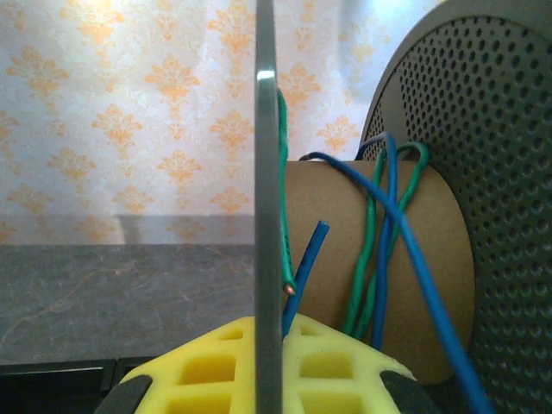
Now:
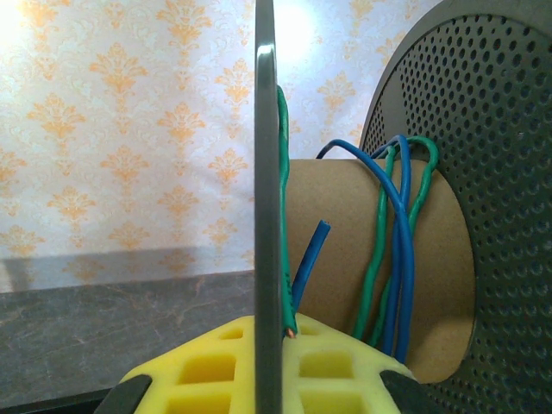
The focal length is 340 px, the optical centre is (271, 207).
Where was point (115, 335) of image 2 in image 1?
[215, 295]
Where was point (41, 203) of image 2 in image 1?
[153, 166]
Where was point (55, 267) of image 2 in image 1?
[161, 226]
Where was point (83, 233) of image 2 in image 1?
[188, 195]
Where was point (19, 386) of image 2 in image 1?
[137, 333]
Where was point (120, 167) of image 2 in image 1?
[228, 132]
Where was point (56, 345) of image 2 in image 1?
[164, 299]
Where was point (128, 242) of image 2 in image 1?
[229, 207]
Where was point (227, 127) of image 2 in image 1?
[343, 91]
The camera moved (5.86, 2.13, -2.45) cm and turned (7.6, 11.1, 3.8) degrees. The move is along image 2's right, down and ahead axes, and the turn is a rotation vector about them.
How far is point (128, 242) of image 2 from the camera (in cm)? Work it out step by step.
Same point in image 1: (229, 207)
Lens distortion: small
Corrected for the turn = (229, 207) rotated by (-7.6, -11.1, -3.8) degrees = (160, 259)
Parallax in x = 160 - 128 = 32 px
Pixels from centre = 160 - 271 = -111 px
Depth = (focal length * move right - pixels from centre * move ahead) / parallax = (340 * 5.86 - (-111) * (-2.45)) / 32 = (1992.4 - 271.95) / 32 = 1720.45 / 32 = 53.8 cm
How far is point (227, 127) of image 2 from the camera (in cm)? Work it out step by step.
Same point in image 1: (343, 91)
Lens distortion: small
Corrected for the turn = (343, 91) rotated by (-7.6, -11.1, -3.8) degrees = (269, 139)
Parallax in x = 269 - 227 = 42 px
Pixels from centre = 269 - 271 = -2 px
Depth = (focal length * move right - pixels from centre * move ahead) / parallax = (340 * 5.86 - (-2) * (-2.45)) / 42 = (1992.4 - 4.9) / 42 = 1987.5 / 42 = 47.3 cm
